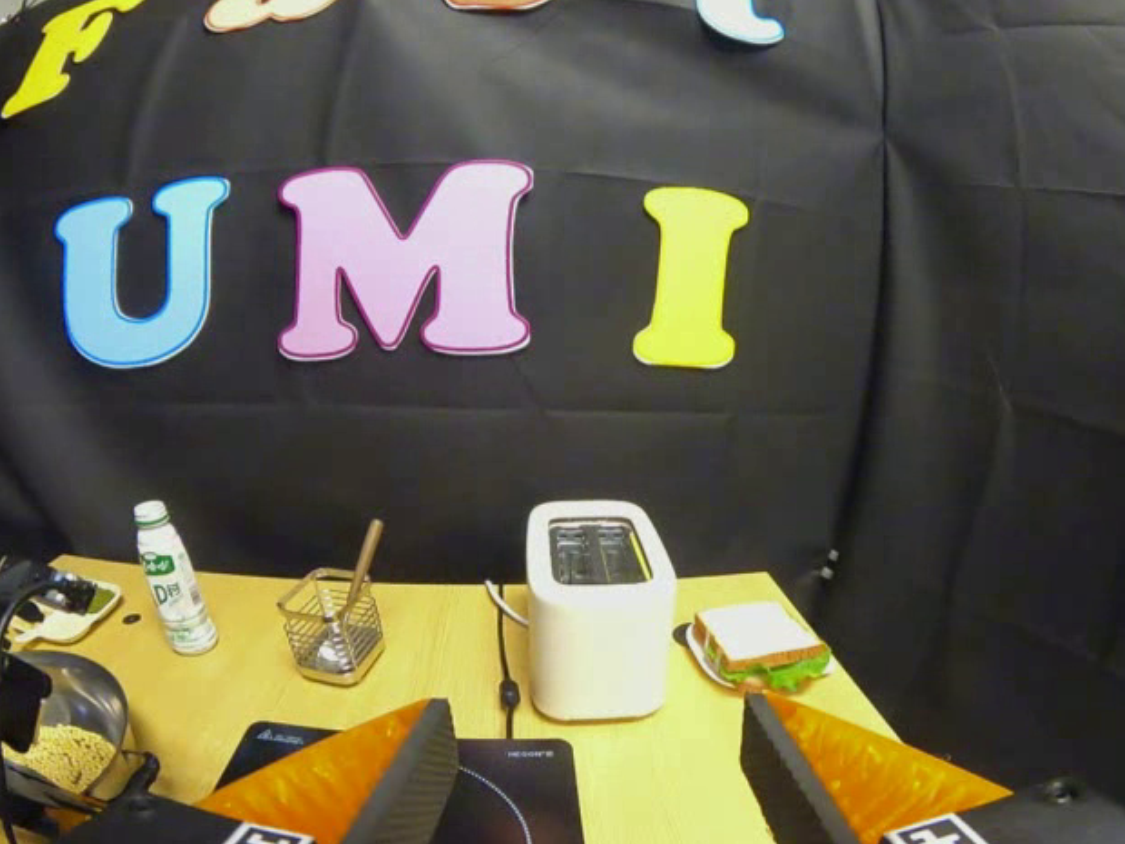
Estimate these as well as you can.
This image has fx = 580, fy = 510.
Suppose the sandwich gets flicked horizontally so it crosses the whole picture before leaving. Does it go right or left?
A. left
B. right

A.

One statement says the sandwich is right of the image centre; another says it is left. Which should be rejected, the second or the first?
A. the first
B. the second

B.

